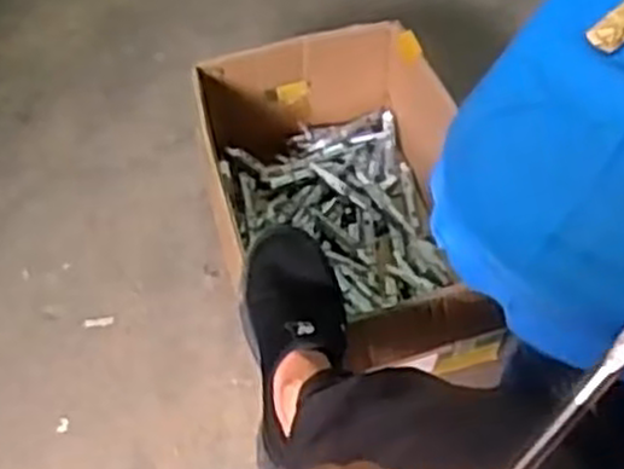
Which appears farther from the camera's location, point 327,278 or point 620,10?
point 327,278

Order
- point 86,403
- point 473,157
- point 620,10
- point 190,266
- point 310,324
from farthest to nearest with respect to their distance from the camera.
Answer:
point 190,266 → point 86,403 → point 310,324 → point 620,10 → point 473,157

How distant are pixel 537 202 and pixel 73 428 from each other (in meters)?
0.785

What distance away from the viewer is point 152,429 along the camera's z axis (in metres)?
1.116

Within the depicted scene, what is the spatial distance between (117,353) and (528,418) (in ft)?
2.181

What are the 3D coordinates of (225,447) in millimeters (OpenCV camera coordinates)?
(-103, 254, 1096)

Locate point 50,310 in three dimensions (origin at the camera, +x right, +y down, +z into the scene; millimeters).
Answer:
(-335, 96, 1181)

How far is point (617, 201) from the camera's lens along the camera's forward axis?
0.483 m

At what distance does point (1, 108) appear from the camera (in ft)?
4.535

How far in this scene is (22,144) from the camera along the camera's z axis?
133.5 centimetres

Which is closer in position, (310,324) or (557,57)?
(557,57)

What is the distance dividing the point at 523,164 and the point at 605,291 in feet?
0.280

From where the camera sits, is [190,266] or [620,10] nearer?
[620,10]

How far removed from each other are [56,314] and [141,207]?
7.57 inches

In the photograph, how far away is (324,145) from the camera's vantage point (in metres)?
1.295

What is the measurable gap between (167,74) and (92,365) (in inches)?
19.85

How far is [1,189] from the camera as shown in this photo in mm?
1296

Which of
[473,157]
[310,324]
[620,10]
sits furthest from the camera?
[310,324]

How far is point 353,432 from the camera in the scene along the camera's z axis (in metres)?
0.620

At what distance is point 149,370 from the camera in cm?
115.3

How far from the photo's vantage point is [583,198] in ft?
1.586

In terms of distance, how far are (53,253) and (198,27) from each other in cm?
47.6

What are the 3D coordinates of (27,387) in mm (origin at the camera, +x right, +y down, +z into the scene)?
(-345, 185, 1123)
